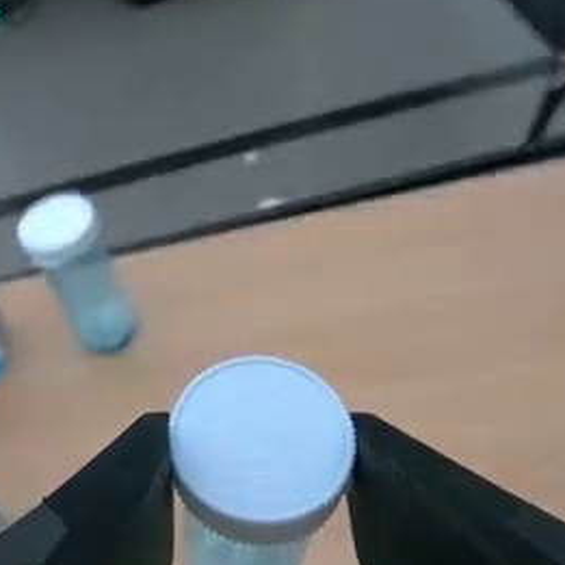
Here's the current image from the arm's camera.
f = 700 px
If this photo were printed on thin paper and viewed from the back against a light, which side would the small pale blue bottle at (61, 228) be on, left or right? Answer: right
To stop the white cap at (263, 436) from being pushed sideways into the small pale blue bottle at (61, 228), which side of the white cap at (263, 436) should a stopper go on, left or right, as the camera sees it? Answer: left
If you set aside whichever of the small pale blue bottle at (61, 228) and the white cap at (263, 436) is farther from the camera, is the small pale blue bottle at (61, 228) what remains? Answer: no
